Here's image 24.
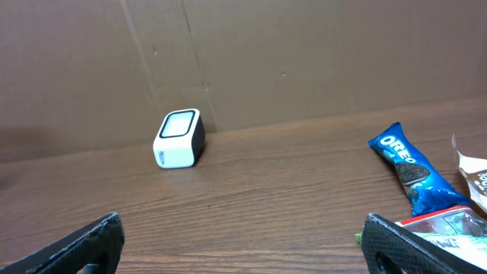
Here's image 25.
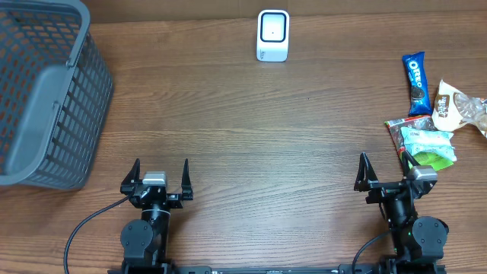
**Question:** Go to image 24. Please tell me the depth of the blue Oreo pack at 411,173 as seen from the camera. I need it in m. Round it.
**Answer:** 0.32 m

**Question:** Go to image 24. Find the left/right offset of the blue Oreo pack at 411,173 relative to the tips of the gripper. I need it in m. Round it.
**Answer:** right 0.22 m

